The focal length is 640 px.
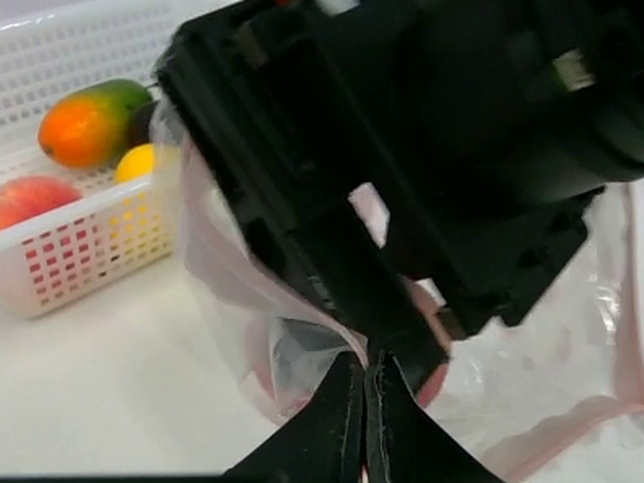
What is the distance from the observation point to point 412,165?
0.140 metres

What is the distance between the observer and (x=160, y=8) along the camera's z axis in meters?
0.627

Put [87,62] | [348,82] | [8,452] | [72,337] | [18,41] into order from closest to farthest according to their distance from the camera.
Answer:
[348,82] < [8,452] < [72,337] < [18,41] < [87,62]

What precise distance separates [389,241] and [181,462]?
0.886 ft

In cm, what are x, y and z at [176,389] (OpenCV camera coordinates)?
(-9.3, 9.5, 40.8)

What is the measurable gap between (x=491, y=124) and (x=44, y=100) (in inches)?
21.60

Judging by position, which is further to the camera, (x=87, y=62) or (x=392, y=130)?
(x=87, y=62)

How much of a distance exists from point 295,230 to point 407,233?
2.6cm

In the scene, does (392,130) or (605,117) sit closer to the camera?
(605,117)

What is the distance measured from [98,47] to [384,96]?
531 mm

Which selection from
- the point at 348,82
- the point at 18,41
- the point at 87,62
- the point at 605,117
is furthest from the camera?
the point at 87,62

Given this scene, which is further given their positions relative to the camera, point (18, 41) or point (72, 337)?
point (18, 41)

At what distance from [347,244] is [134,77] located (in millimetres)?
545

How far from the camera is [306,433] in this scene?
94 millimetres

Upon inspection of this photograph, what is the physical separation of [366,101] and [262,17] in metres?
0.028

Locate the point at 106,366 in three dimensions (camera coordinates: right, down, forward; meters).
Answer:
(-0.141, 0.082, 0.420)

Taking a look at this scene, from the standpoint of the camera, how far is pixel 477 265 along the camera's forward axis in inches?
5.67

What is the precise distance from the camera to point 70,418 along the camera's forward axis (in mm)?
389

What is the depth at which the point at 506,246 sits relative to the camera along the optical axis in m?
0.151

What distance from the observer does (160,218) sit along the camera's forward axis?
44.7 centimetres

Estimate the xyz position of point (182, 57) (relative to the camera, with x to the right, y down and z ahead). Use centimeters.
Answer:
(-2.9, -3.8, 13.7)

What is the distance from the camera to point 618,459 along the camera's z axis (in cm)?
37.9

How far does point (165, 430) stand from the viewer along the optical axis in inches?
15.17
